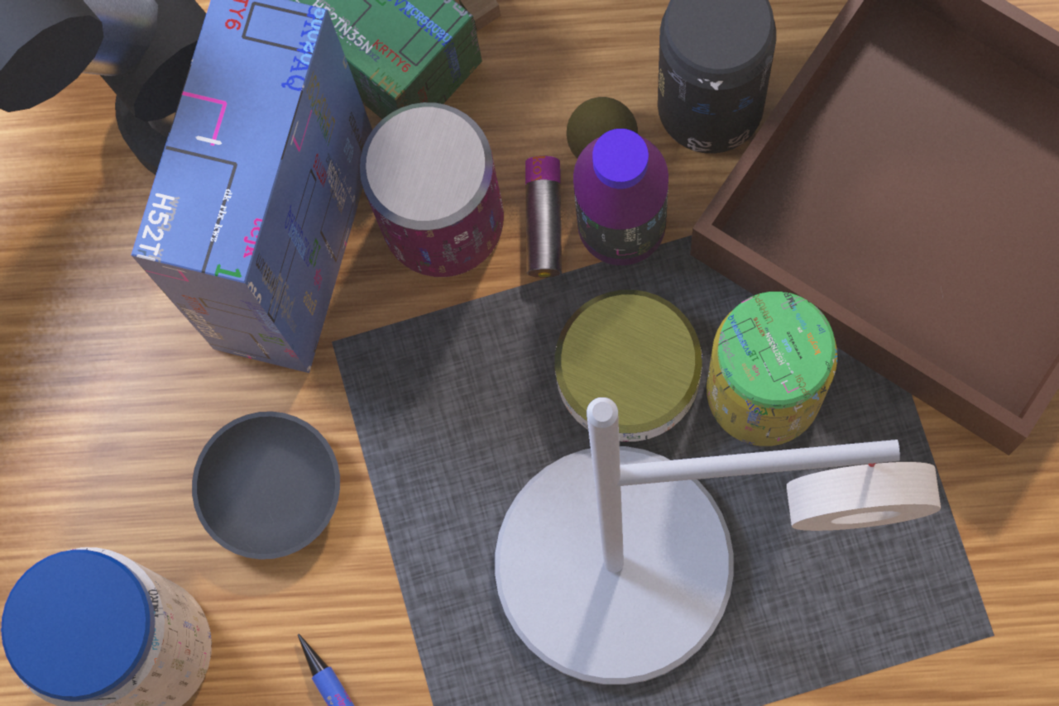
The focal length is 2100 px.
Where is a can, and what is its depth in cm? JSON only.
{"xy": [433, 188], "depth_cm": 115.5}
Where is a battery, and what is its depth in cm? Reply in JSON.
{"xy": [543, 217], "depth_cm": 124.1}
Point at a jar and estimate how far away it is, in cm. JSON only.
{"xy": [104, 632], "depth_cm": 106.8}
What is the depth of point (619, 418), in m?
1.197
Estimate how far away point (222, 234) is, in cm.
104.8
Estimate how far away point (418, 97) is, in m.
1.233
